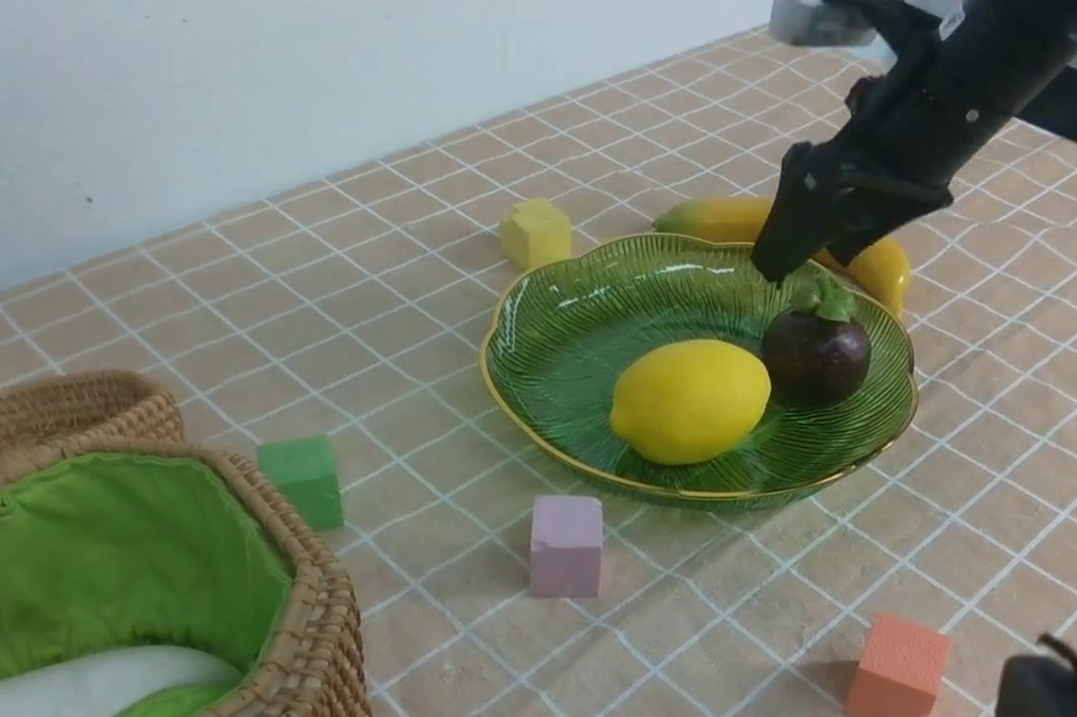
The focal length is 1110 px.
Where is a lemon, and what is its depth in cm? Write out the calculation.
Pixel: (690, 394)
Endpoints: (610, 418), (770, 386)
Size in the image = sqrt((770 - 610)**2 + (418 - 386)**2) = 163 px
True size ~ 8.8 cm
Distance = focal length * true size / size in the image = 1110 * 8.8 / 163 = 59.9 cm
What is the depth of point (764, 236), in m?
0.59
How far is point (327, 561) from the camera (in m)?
0.40
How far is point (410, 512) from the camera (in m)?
0.59
